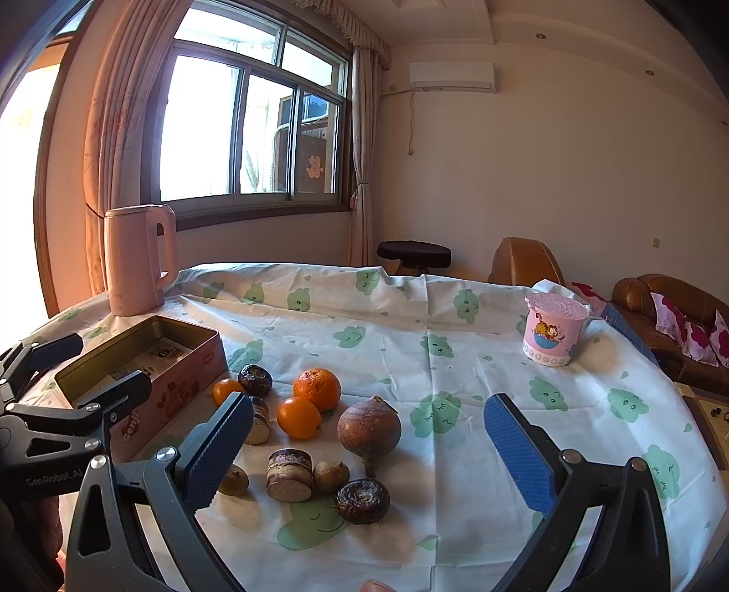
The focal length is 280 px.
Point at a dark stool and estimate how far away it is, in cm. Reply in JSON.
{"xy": [413, 255], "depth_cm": 204.9}
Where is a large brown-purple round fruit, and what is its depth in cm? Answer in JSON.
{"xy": [368, 431], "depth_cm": 18.9}
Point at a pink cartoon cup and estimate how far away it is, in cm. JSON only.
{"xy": [554, 335], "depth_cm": 32.1}
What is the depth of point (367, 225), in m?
2.400
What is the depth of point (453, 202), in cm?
227.5
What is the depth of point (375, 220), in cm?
261.4
